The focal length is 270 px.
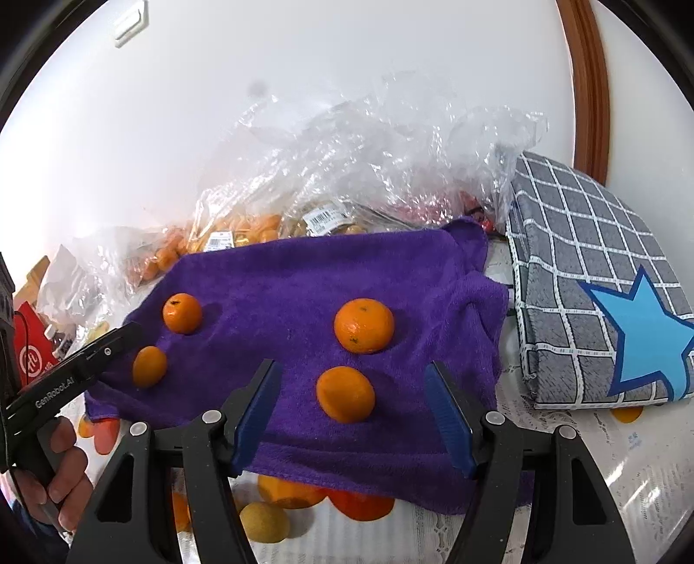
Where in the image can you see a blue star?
[599, 295]

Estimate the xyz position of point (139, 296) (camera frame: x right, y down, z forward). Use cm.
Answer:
(-32.7, 0.4, 31.7)

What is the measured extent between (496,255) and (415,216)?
0.100 meters

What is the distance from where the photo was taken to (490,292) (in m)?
0.159

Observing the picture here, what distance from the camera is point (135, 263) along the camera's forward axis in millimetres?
318

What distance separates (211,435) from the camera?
0.062 m

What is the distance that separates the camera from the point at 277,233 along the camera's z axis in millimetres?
331

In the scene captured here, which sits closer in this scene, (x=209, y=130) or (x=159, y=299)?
(x=159, y=299)

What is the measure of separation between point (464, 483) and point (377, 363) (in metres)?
0.102

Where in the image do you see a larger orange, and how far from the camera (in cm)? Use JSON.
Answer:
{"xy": [365, 331], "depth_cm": 17.5}

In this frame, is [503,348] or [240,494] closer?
[240,494]

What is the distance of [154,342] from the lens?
23.2 cm

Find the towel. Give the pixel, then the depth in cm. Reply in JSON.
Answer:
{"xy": [282, 282], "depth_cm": 27.6}

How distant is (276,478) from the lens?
0.130 metres

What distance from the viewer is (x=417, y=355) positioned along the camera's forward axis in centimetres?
17.9

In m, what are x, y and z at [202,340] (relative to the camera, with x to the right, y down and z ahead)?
(-0.143, 0.044, 0.226)

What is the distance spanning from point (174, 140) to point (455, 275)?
0.488 meters

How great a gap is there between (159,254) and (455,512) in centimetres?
48.1

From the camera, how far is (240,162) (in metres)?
0.337

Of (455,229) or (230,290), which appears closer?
(455,229)
